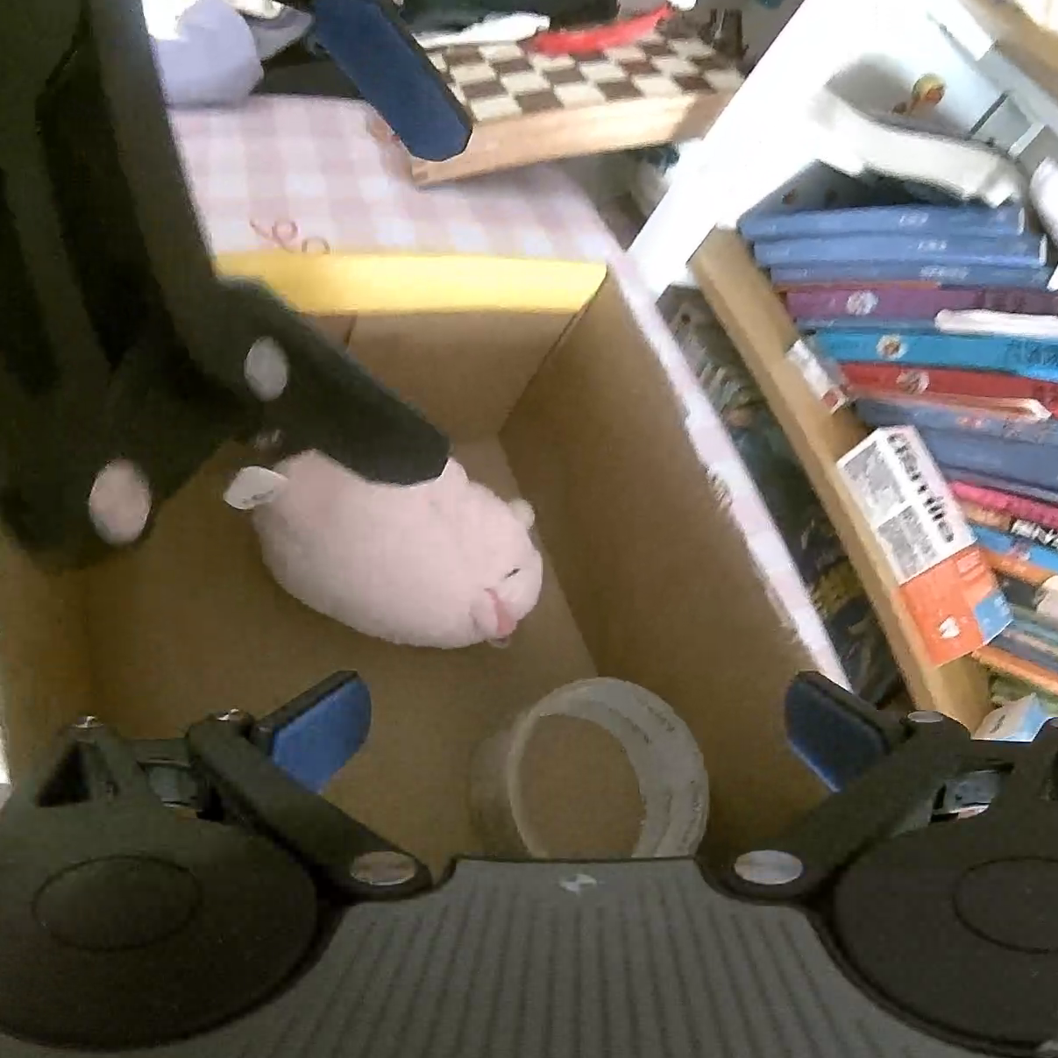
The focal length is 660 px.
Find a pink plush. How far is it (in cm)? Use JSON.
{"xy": [420, 552], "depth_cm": 21.1}
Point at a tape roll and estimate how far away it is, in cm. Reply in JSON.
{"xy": [591, 770], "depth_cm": 25.5}
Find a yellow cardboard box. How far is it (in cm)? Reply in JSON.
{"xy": [439, 281], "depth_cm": 21.0}
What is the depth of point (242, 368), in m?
0.07
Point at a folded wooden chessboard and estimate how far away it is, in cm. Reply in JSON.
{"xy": [570, 101], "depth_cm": 38.8}
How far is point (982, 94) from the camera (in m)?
0.40
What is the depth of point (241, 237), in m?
0.32
